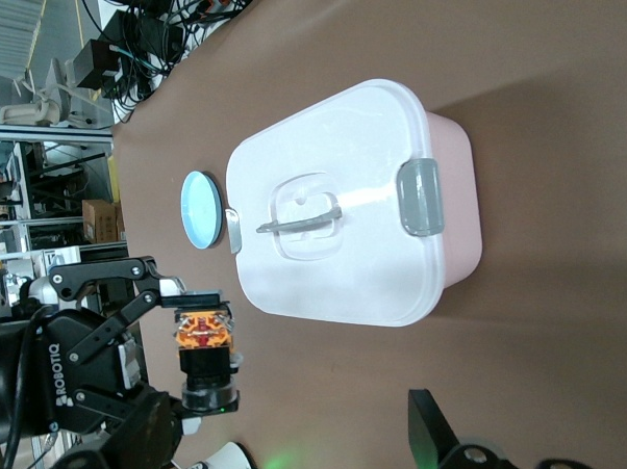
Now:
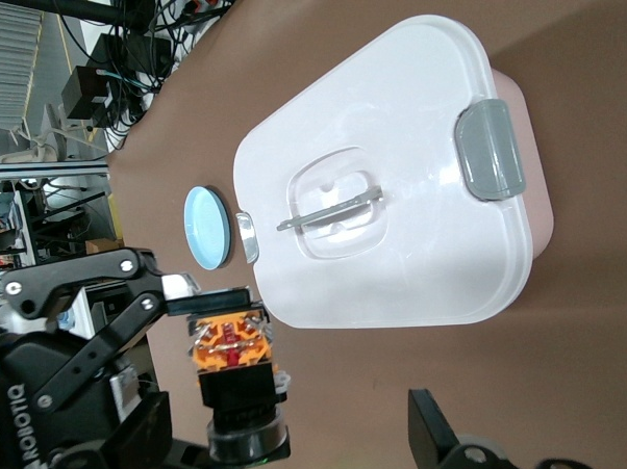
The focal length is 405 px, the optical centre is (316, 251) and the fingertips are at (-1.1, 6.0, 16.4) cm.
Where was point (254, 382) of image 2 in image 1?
[215, 358]
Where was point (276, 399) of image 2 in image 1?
[230, 371]
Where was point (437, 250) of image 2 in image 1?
[377, 266]
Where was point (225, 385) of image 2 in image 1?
[196, 358]
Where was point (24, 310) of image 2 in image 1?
[63, 294]
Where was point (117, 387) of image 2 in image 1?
[122, 352]
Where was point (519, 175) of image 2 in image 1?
[439, 219]
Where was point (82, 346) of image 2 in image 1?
[101, 323]
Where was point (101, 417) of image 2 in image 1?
[110, 371]
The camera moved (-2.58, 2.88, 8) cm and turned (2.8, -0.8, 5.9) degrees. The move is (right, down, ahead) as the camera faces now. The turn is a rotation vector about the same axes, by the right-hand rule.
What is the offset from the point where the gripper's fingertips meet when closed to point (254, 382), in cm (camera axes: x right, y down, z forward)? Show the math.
Match in image 1: (215, 358)
Lens distortion: small
Without the rotation = (215, 358) rotated by (-2.8, 0.8, -5.9) degrees = (232, 389)
Parallax in x = 232 − 254 = -22 px
Pixels from centre = 232 − 316 = -84 px
Depth = (focal length × move right − pixels from centre × move ahead) / parallax = (405 × (-2.58) − (-84) × 8) / (-22) = (-1044.9 − (-672)) / (-22) = -372.9 / (-22) = 16.9 cm
Right of the camera = (x − centre x) × depth / focal length = (254 − 316) × 16.9 / 405 = -2.6 cm
Down from the camera = (y − centre y) × depth / focal length = (382 − 251) × 16.9 / 405 = 5.5 cm
From the fingertips = (right, down, depth) − fingertips = (-2.6, 5.5, 16.9) − (-1.1, 6.0, 16.4) = (-1.5, -0.5, 0.5) cm
Between the fingers? yes
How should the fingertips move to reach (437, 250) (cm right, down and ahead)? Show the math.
Match in image 1: (377, 266)
Lens distortion: small
Without the rotation = (377, 266) rotated by (-2.8, 0.8, -5.9) degrees = (385, 279)
Parallax in x = 385 − 437 = -52 px
Pixels from centre = 385 − 316 = 69 px
Depth = (focal length × move right − pixels from centre × move ahead) / parallax = (405 × (-2.58) − 69 × 8) / (-52) = (-1044.9 − 552) / (-52) = -1596.9 / (-52) = 30.7 cm
Right of the camera = (x − centre x) × depth / focal length = (437 − 316) × 30.7 / 405 = 9.2 cm
Down from the camera = (y − centre y) × depth / focal length = (250 − 251) × 30.7 / 405 = -0.1 cm
From the fingertips = (right, down, depth) − fingertips = (9.2, -0.1, 30.7) − (-1.1, 6.0, 16.4) = (10.3, -6.1, 14.3) cm
Between the fingers? no
